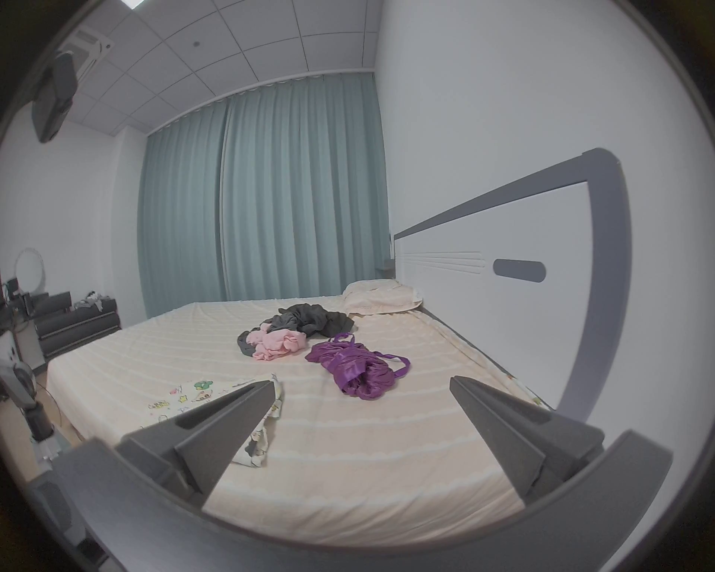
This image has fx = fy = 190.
At what distance from the camera does pixel (x=212, y=264) appear?
[a] 4.0 ft
[b] 5.8 ft

[b]

At what distance from the camera does pixel (x=292, y=178) appear?
[a] 1.1 ft
[b] 3.2 ft
[c] 1.9 ft
[d] 5.6 ft

[d]

At what distance from the camera does pixel (x=525, y=354) appear?
[a] 0.3 ft
[b] 0.5 ft
[c] 0.1 ft
[d] 1.0 ft

[d]

